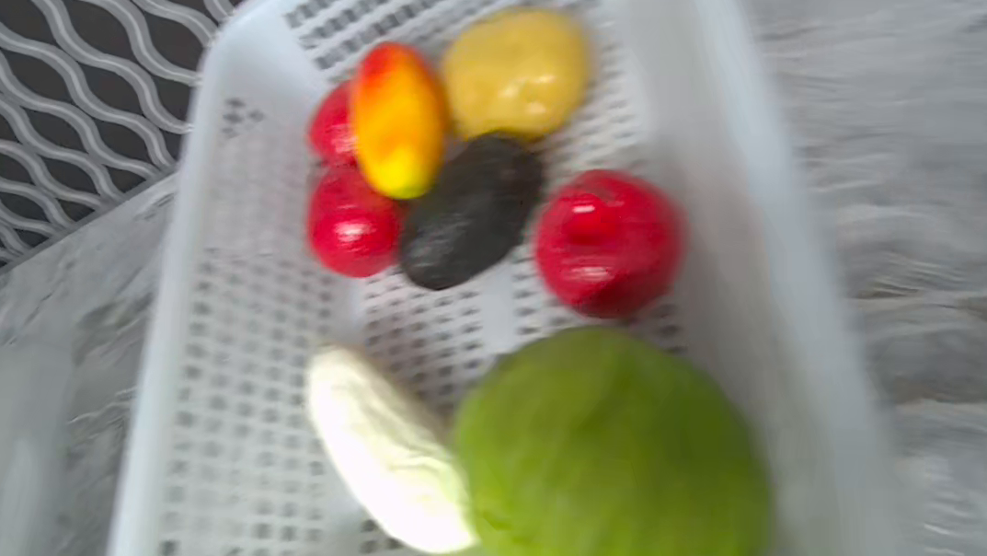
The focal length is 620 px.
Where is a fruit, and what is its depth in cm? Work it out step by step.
Location: (608, 243)
Edges: (544, 212), (674, 277)
Size in pixels = √((674 - 544)² + (277 - 212)²) = 145 px
True size ≈ 5.7 cm
Depth = focal length · true size / size in pixels = 620 · 5.7 / 145 = 24.4 cm
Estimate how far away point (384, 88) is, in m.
0.305
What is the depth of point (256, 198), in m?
0.345
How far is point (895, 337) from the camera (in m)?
0.227
